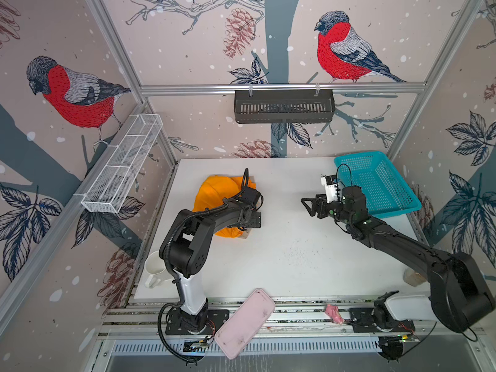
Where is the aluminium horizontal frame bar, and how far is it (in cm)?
(146, 89), 93.8 cm
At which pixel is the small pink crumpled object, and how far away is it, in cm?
(333, 311), 72.9 cm
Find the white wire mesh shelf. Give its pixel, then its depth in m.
(106, 194), 0.704 m
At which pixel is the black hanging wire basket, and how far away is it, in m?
(317, 105), 0.952 m
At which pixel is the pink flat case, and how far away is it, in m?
(234, 337), 0.685 m
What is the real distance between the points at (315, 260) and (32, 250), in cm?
83.6
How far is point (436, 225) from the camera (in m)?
0.91
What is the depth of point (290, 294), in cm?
80.5
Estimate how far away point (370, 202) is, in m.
1.05
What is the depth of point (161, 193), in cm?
115.4
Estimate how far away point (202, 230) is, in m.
0.51
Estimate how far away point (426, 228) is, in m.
0.98
